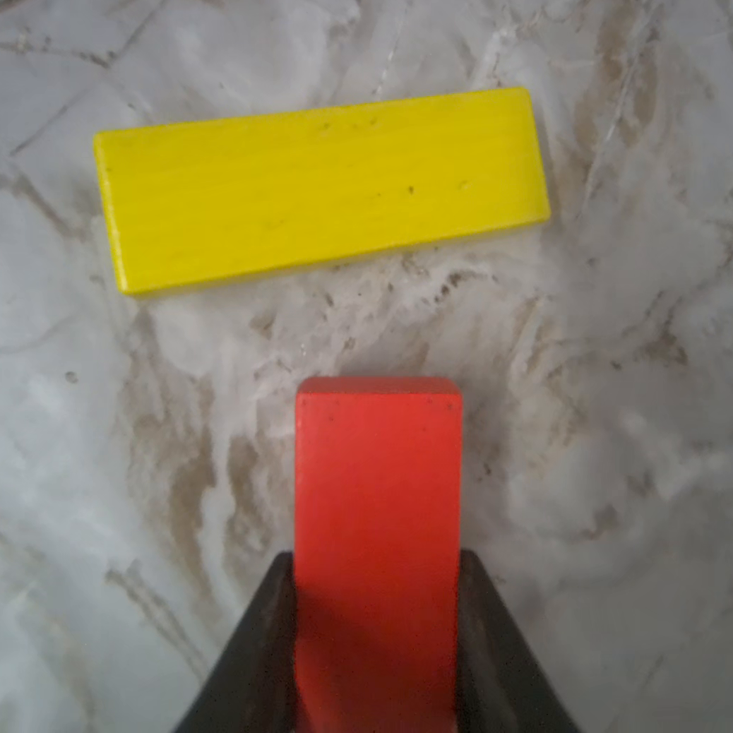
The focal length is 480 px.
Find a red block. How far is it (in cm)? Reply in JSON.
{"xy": [379, 428], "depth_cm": 8.3}
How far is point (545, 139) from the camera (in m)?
0.121
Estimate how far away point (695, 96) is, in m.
0.131
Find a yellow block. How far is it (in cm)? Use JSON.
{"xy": [238, 195], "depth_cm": 9.1}
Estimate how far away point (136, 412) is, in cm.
9.8
